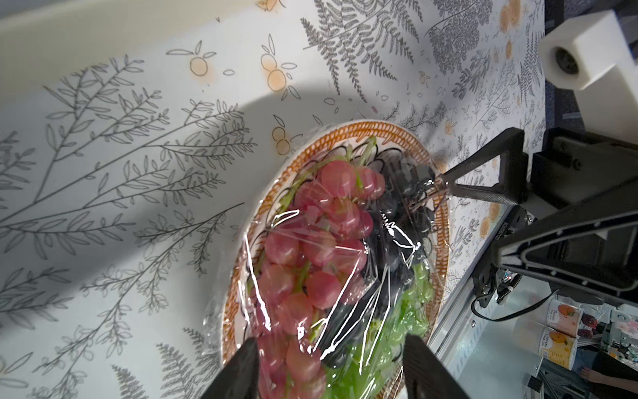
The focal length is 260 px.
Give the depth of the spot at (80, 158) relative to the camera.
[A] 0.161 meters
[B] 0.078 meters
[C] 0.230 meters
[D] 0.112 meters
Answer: [D]
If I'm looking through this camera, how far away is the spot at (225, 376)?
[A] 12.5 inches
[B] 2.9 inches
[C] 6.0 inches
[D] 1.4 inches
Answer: [B]
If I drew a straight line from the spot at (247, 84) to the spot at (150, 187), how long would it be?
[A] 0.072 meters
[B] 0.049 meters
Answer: [A]
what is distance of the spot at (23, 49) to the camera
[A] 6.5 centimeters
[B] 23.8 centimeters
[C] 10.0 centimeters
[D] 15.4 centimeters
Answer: [C]
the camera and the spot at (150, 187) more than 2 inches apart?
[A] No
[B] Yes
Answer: [B]
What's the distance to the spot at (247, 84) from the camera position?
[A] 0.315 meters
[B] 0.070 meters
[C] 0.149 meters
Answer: [C]
